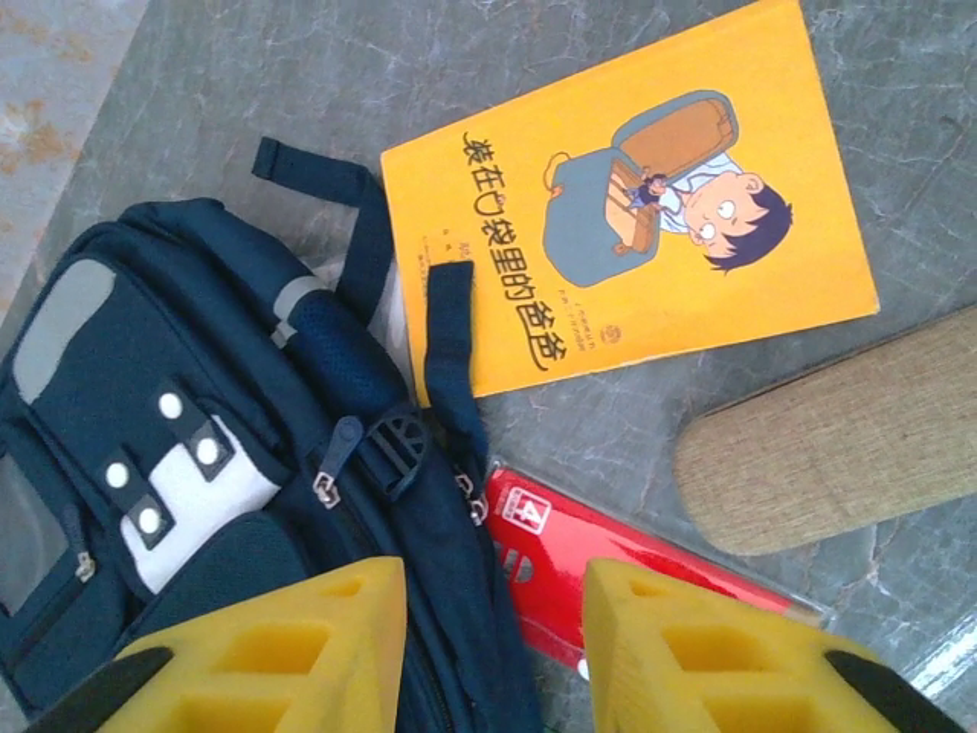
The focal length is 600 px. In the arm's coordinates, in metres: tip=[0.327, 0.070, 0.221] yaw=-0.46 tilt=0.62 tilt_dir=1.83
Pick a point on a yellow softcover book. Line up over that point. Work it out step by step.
Yellow softcover book: at (649, 206)
Spot straight below the gripper: (672, 442)
Error right in the image ≈ -0.012 m
Error up in the image ≈ 0.105 m
Image right, in the arm's axes = (cos(yaw), sin(yaw)) = (cos(-0.46), sin(-0.46)) = (0.896, -0.444)
Image up, in the arm's axes = (-sin(yaw), cos(yaw)) = (0.444, 0.896)
Move = error right × image right + error up × image up = -0.012 × (0.896, -0.444) + 0.105 × (0.444, 0.896) = (0.036, 0.099) m
Goal = tip + move = (0.327, 0.070) + (0.036, 0.099) = (0.363, 0.169) m
Distance to move = √(0.036² + 0.099²) = 0.105 m
Already lined up (within 0.02 m)? 0.105 ≥ 0.02, so no
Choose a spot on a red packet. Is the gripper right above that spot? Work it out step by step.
Red packet: at (547, 535)
Spot straight below the gripper: (672, 442)
Error right in the image ≈ -0.063 m
Error up in the image ≈ -0.053 m
Image right, in the arm's axes = (cos(yaw), sin(yaw)) = (cos(-0.46), sin(-0.46)) = (0.896, -0.444)
Image up, in the arm's axes = (-sin(yaw), cos(yaw)) = (0.444, 0.896)
Move = error right × image right + error up × image up = -0.063 × (0.896, -0.444) + (-0.053) × (0.444, 0.896) = (-0.080, -0.020) m
Goal = tip + move = (0.327, 0.070) + (-0.080, -0.020) = (0.247, 0.050) m
Distance to move = √((-0.080)² + (-0.020)²) = 0.082 m
Lined up (within 0.02 m)? 0.082 ≥ 0.02, so no
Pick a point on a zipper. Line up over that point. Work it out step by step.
Zipper: at (86, 565)
Spot straight below the gripper: (672, 442)
Error right in the image ≈ -0.303 m
Error up in the image ≈ -0.078 m
Image right, in the arm's axes = (cos(yaw), sin(yaw)) = (cos(-0.46), sin(-0.46)) = (0.896, -0.444)
Image up, in the arm's axes = (-sin(yaw), cos(yaw)) = (0.444, 0.896)
Move = error right × image right + error up × image up = -0.303 × (0.896, -0.444) + (-0.078) × (0.444, 0.896) = (-0.306, 0.065) m
Goal = tip + move = (0.327, 0.070) + (-0.306, 0.065) = (0.021, 0.135) m
Distance to move = √((-0.306)² + 0.065²) = 0.313 m
Already lined up (within 0.02 m)? 0.313 ≥ 0.02, so no
